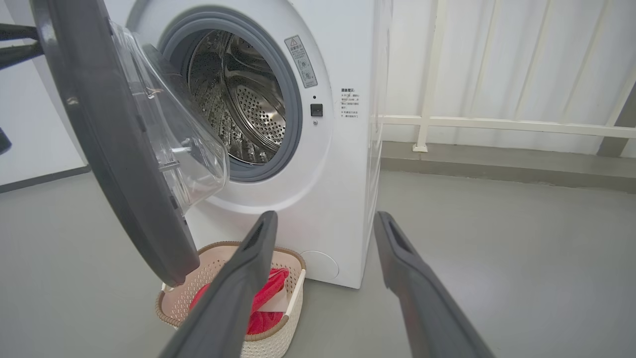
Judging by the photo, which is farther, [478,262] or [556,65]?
[556,65]

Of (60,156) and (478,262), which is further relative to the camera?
(60,156)

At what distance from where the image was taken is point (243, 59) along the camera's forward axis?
790mm

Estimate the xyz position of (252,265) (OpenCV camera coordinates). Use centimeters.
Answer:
(-2.1, 2.2, 8.1)

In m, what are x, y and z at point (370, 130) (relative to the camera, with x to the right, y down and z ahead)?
(0.100, -0.127, 0.449)

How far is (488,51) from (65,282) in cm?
185.5

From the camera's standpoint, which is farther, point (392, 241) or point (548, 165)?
point (548, 165)

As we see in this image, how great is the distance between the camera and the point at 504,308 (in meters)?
0.60

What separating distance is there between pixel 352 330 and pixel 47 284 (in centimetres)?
97.8

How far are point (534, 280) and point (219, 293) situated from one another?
897mm

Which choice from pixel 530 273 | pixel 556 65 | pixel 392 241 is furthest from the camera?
pixel 556 65

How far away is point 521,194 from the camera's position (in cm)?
104.0

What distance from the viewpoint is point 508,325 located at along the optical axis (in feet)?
1.85

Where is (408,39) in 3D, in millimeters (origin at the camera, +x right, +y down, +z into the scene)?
(445, -769, 1162)

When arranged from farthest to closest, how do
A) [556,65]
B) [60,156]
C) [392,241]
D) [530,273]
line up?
[60,156] → [556,65] → [530,273] → [392,241]

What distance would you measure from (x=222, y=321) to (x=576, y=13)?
5.263 feet

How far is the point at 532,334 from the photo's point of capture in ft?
1.77

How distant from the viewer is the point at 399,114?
4.377ft

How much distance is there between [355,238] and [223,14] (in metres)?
0.50

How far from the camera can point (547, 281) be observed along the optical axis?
2.163 feet

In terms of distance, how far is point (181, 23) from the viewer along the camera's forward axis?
0.45 meters

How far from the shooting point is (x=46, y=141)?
1438mm

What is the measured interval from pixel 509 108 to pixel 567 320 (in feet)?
3.34
